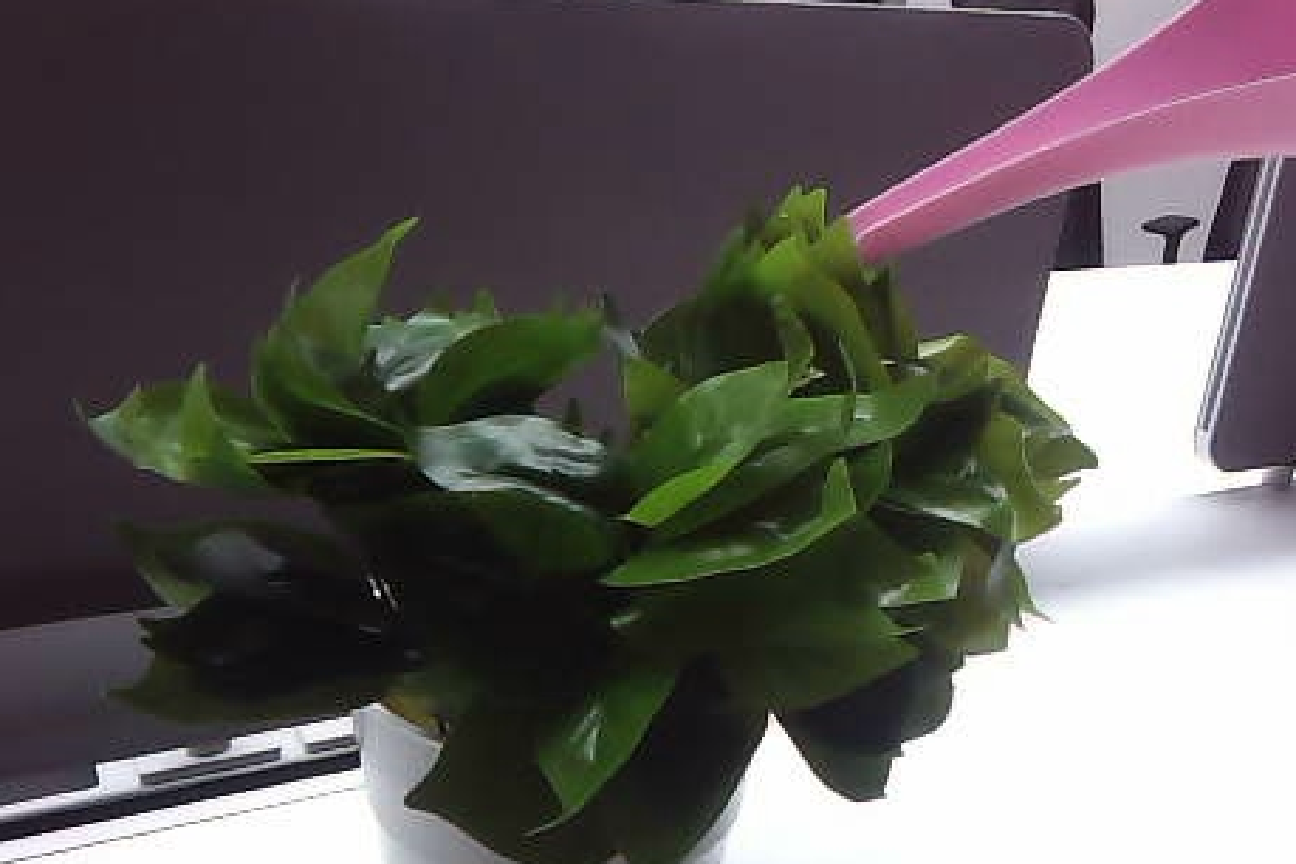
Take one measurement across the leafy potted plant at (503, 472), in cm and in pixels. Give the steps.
Real size ≈ 20.6 cm
Edges: (308, 289), (848, 795)
Apparent size = √((848 - 308)² + (795 - 289)²) = 740 px
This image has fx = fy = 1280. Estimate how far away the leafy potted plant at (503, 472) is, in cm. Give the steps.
Depth = focal length × real size / apparent size = 1280 × 20.6 / 740 = 35.6 cm
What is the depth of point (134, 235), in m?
0.60
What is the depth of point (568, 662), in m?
0.33
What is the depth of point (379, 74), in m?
0.62
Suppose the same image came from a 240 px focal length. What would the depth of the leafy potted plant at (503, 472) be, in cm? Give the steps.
Depth = focal length × real size / apparent size = 240 × 20.6 / 740 = 6.7 cm
